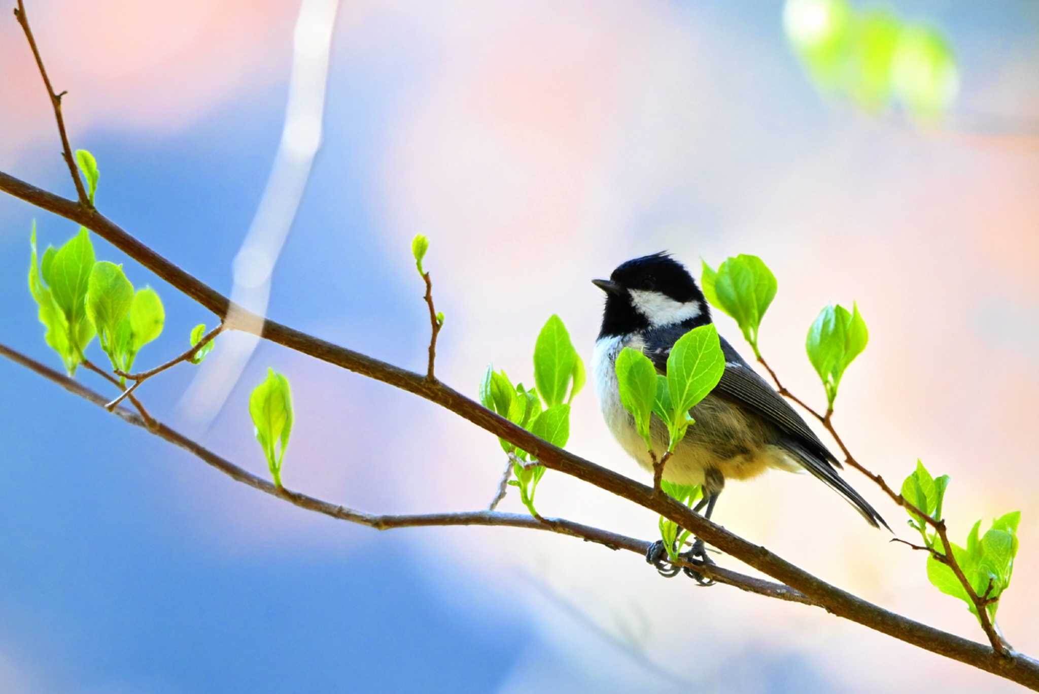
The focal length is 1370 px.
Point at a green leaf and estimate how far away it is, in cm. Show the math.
Position in the image: (50, 307)
Edge pixels: (32, 222), (70, 374)
Size in pixels = √((70 - 32)² + (374 - 222)²) = 157 px
Actual size ≈ 3.5 cm
Distance from the camera = focal length × actual size / size in pixels = 1370 × 3.5 / 157 = 30.5 cm
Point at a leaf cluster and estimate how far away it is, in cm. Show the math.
Position in the image: (537, 402)
Edge pixels: (521, 499), (558, 317)
Size in pixels = √((558 - 521)² + (499 - 317)²) = 186 px
Actual size ≈ 4.4 cm
Distance from the camera = focal length × actual size / size in pixels = 1370 × 4.4 / 186 = 32.4 cm
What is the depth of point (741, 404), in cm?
45.8
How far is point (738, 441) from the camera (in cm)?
45.2
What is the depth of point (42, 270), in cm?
30.0
